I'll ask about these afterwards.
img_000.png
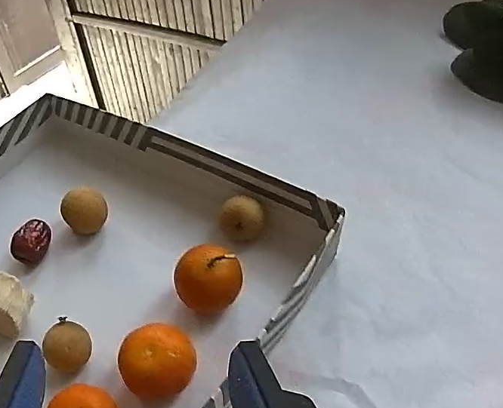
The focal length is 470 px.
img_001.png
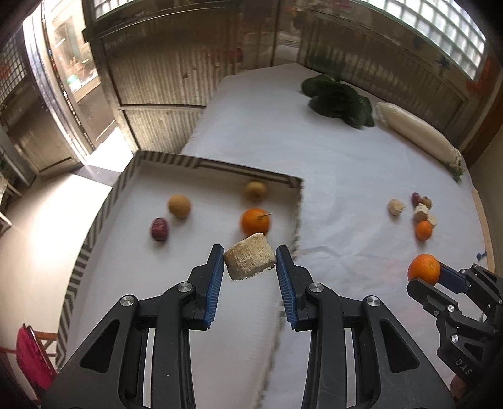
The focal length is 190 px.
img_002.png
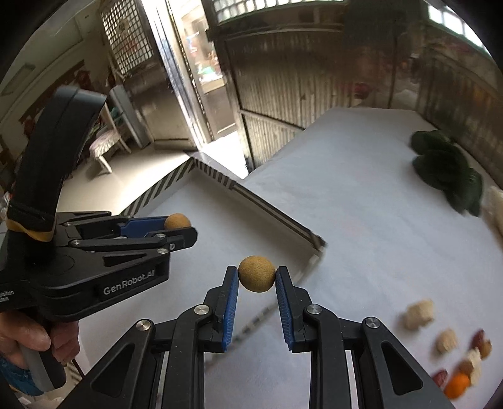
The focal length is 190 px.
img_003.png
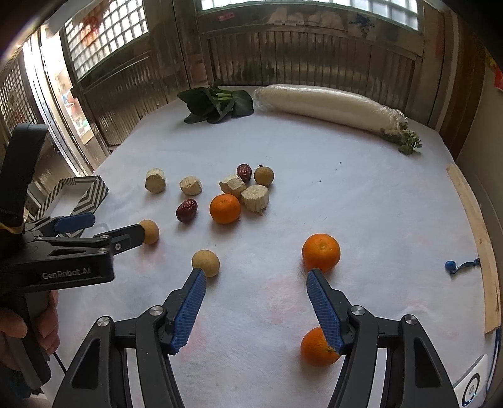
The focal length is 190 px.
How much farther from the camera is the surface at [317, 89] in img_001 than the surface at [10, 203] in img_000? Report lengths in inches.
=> 2.6 in
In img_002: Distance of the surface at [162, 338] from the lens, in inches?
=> About 2.5 in
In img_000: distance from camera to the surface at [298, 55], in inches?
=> About 15.6 in
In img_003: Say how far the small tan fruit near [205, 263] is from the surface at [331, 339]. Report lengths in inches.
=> About 4.7 in
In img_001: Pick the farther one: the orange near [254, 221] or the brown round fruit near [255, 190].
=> The brown round fruit
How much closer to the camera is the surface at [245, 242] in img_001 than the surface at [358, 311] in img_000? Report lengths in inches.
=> 4.7 in
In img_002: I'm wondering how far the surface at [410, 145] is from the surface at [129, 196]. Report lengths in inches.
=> About 80.8 in
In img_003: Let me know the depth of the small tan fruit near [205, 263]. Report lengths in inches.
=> About 6.3 in
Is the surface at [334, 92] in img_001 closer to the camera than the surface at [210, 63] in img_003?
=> Yes
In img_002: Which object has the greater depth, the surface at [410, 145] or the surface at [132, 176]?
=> The surface at [132, 176]
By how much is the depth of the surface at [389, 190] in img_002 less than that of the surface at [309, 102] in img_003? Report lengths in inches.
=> 3.8 in
